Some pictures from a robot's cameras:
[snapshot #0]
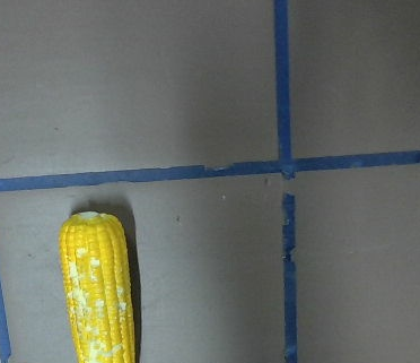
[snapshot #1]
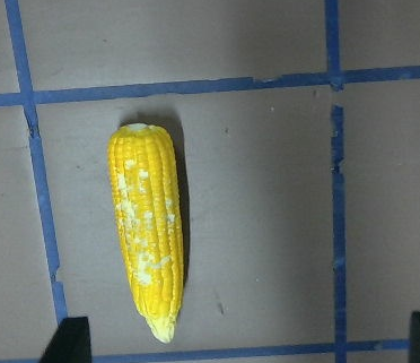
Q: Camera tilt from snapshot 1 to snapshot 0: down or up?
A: Up.
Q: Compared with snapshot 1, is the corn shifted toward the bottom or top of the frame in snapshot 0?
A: Bottom.
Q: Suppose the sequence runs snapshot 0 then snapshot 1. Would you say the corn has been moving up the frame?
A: Yes.
